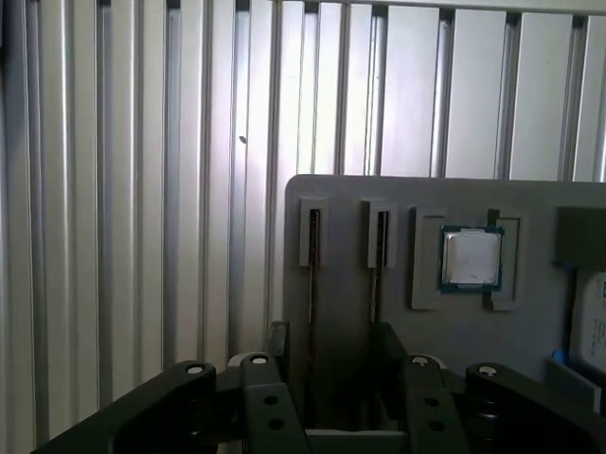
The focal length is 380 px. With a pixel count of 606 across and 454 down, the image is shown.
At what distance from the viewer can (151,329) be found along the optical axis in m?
0.23

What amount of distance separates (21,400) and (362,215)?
0.24m

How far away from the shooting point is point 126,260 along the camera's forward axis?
0.23 metres

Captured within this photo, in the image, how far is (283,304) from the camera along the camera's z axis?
8.78 inches

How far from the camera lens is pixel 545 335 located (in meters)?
0.22

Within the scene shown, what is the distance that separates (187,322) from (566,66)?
27.4cm

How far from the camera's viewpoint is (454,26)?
0.22 metres

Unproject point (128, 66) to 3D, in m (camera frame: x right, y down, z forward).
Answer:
(-0.102, -0.096, 0.216)

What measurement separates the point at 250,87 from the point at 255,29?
0.03 meters

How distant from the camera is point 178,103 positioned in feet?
0.72

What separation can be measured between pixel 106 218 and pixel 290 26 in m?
0.16

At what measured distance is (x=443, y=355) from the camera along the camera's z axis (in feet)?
0.73

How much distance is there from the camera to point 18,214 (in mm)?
223

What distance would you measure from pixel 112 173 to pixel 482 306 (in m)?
0.23

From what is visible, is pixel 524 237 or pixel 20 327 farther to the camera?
pixel 20 327

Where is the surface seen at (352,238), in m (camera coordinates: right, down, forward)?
(0.028, 0.004, 0.215)

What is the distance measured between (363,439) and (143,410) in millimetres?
50

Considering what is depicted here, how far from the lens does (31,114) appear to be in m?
0.22

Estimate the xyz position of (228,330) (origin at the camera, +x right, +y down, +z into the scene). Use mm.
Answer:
(-46, 61, 231)
